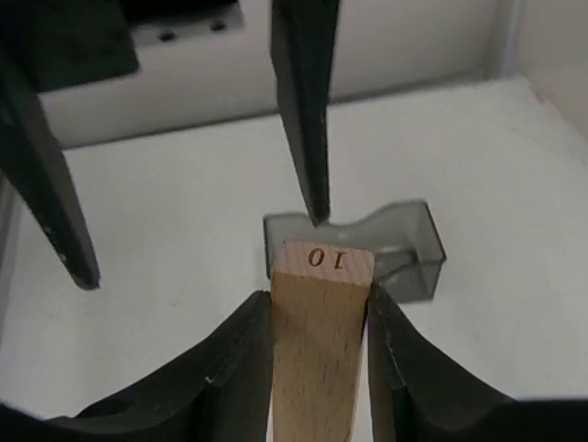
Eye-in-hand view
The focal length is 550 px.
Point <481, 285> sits 53.3 centimetres from the camera.
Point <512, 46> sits 82.4 centimetres from the camera.
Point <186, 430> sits 6.5 centimetres from the camera.
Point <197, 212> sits 63.0 centimetres from the camera.
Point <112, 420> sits 6.6 centimetres from the camera.
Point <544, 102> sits 74.6 centimetres from the camera.
